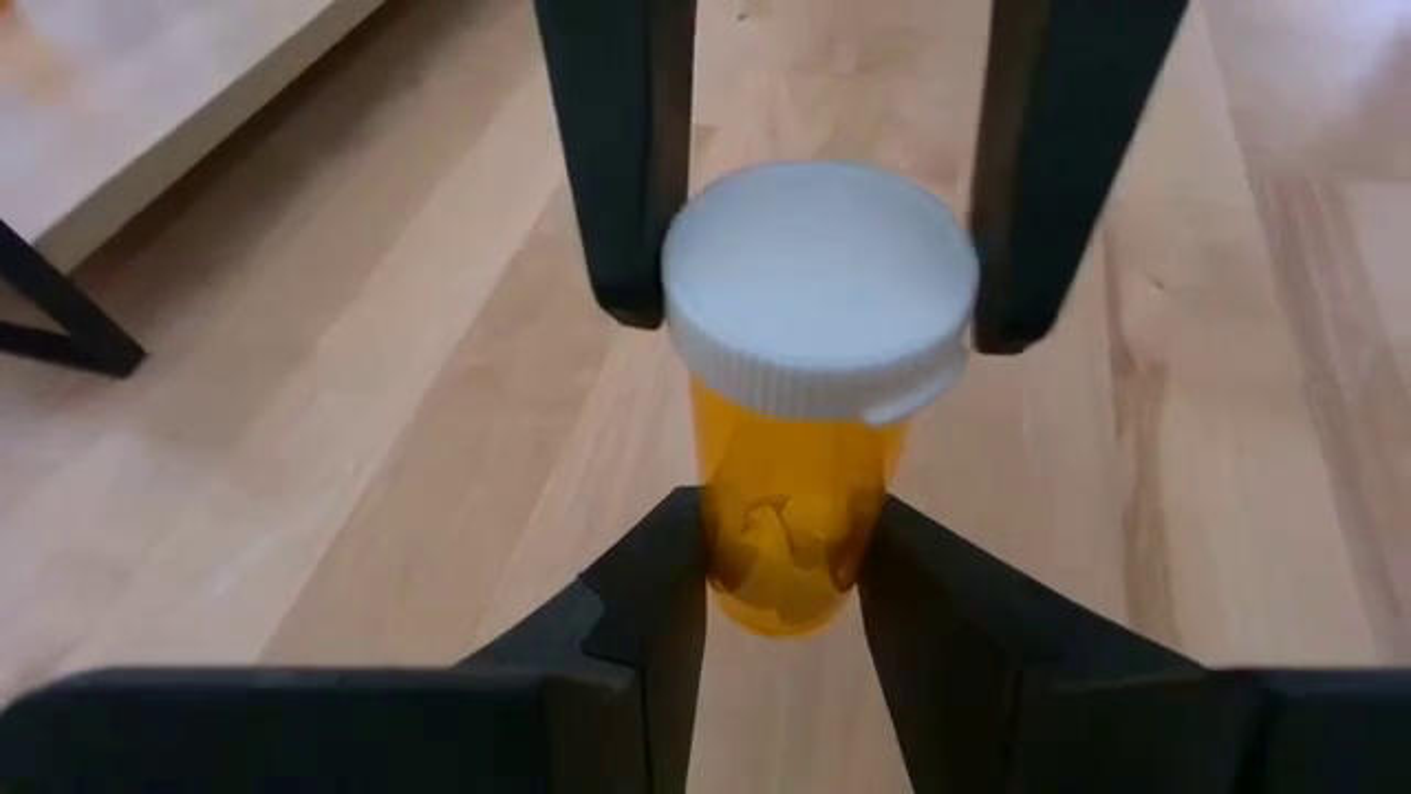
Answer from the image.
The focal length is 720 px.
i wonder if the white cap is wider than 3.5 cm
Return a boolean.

false

